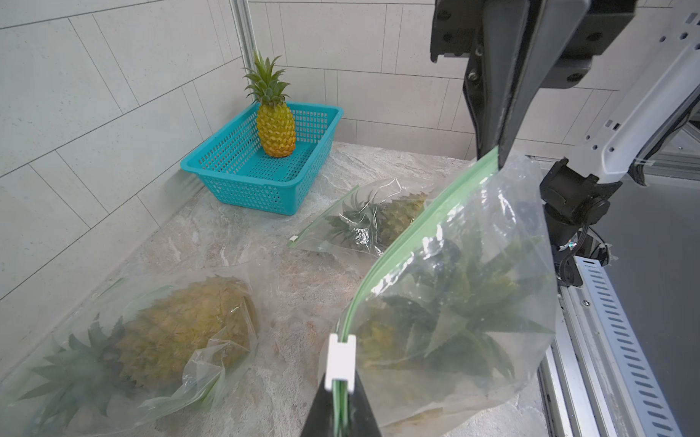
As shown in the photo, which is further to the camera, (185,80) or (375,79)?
(375,79)

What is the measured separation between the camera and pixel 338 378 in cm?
7.8

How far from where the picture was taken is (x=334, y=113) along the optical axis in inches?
27.00

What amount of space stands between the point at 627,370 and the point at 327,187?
0.569 metres

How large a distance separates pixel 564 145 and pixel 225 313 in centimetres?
84.5

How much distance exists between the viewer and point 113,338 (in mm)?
281

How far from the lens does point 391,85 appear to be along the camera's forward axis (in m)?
0.694

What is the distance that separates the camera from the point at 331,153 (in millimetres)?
730

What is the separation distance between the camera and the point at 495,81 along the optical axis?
0.149 m

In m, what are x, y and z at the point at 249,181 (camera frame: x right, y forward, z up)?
(-0.187, 0.467, 0.063)

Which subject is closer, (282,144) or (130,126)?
(130,126)

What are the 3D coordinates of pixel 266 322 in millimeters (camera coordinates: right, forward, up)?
(-129, 381, -150)

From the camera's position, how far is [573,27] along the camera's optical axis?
0.138 meters

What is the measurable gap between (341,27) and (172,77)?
40.3cm

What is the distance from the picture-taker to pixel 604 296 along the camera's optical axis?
0.413 metres

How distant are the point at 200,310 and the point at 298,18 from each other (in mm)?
684

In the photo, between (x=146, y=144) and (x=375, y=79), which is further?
(x=375, y=79)

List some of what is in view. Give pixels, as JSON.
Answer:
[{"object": "bag", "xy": [462, 288]}]
